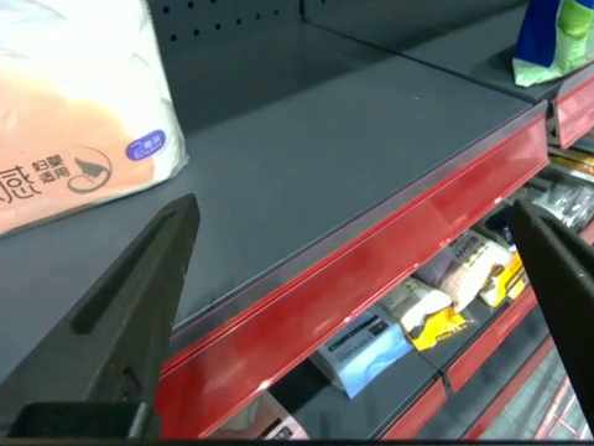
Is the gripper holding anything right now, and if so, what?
Nothing, it's empty
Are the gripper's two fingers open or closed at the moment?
The gripper's fingers are wide open.
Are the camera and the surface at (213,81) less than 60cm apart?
Yes.
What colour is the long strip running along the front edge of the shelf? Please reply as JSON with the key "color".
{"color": "red"}
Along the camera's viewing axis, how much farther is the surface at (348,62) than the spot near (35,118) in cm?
18.1cm.
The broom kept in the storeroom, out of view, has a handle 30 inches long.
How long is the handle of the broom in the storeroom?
The broom's handle is 30 inches long.
